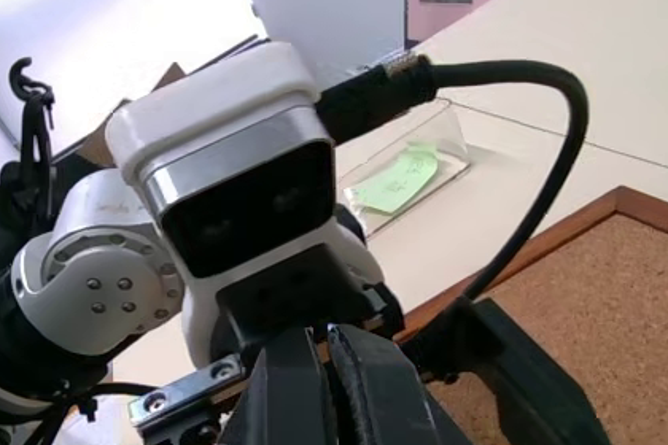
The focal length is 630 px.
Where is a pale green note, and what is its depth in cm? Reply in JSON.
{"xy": [387, 191], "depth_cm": 50.5}
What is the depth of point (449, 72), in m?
0.144
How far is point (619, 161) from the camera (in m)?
0.397
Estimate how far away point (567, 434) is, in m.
0.134
